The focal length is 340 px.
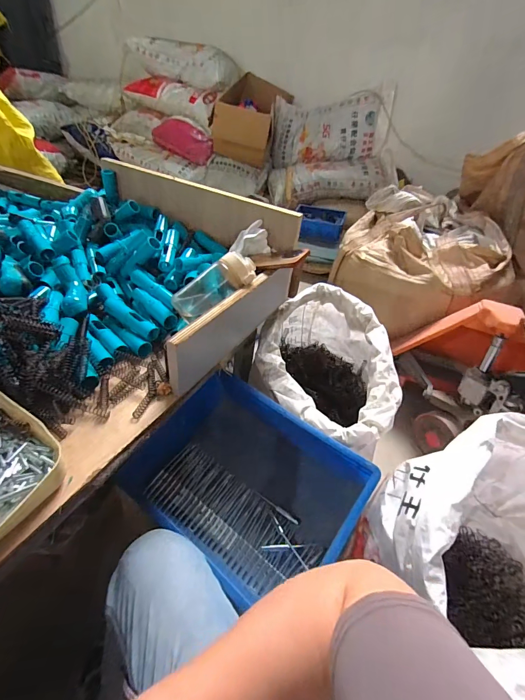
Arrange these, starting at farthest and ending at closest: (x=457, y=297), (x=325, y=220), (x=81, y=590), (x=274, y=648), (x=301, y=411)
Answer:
(x=325, y=220)
(x=457, y=297)
(x=81, y=590)
(x=301, y=411)
(x=274, y=648)

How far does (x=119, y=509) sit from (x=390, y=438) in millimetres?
939

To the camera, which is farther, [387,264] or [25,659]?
[387,264]

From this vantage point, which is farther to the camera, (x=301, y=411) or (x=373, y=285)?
(x=373, y=285)

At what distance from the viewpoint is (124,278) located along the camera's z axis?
732mm

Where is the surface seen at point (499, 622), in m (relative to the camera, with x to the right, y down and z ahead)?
(0.498, 0.574, 0.722)

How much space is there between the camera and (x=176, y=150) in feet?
8.140

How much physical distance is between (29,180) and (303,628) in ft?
4.083

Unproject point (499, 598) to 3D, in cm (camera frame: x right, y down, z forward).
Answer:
(50.9, 53.4, 73.6)

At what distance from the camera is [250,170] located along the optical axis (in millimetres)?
2394

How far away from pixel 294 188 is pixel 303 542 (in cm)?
226.2

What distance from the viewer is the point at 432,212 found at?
5.350ft

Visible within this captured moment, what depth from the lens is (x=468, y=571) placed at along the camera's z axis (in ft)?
2.541

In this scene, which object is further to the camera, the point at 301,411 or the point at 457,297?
the point at 457,297

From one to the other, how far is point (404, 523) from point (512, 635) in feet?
1.622

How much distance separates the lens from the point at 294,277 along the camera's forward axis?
80.8 centimetres

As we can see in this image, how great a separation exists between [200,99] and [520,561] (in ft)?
9.520

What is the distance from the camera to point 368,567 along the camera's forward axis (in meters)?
0.289

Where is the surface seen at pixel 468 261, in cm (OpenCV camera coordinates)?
(75.8, -32.6, 126.3)

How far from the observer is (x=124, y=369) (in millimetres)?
569

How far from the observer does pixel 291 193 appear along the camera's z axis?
2.265 meters

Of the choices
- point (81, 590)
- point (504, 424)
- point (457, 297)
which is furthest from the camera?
point (457, 297)

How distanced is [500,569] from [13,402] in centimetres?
99.0
